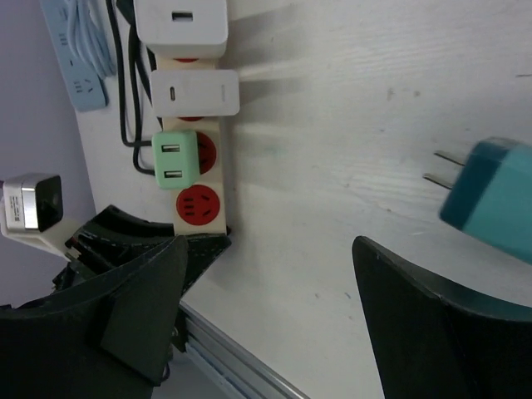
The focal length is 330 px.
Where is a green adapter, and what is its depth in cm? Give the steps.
Pixel: (175, 158)
Endpoints: (174, 131), (178, 188)
Size in the image = sqrt((178 - 174)^2 + (188 - 131)^2) = 57 px
Real size ≈ 3.9 cm
Depth = focal length * real size / size in the image = 330 * 3.9 / 57 = 22.6 cm
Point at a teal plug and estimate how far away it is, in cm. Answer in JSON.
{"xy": [490, 204], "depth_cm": 12.9}
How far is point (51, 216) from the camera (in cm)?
26.5
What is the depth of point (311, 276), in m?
0.263
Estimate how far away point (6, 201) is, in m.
0.242
